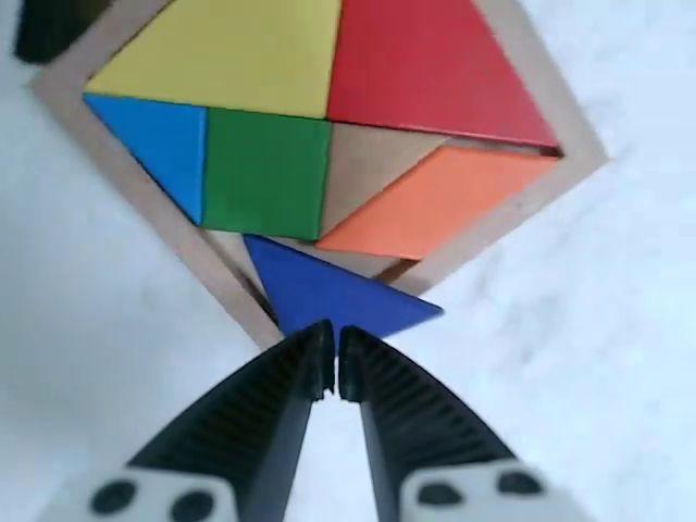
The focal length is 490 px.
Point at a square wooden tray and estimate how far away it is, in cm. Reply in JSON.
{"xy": [141, 207], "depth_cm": 16.1}
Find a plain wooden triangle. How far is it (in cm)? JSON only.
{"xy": [371, 162], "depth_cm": 15.6}
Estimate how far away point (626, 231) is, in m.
0.171
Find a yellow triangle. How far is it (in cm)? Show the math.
Position in the image: (230, 53)
Edges: (134, 39), (332, 59)
Size in the image = sqrt((332 - 134)^2 + (59 - 39)^2) = 199 px
Actual size ≈ 5.8 cm
Distance from the camera = focal length * actual size / size in the image = 490 * 5.8 / 199 = 14.3 cm
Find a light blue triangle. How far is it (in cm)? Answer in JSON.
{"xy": [158, 137], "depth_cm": 15.2}
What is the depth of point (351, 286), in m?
0.165
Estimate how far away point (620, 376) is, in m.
0.186
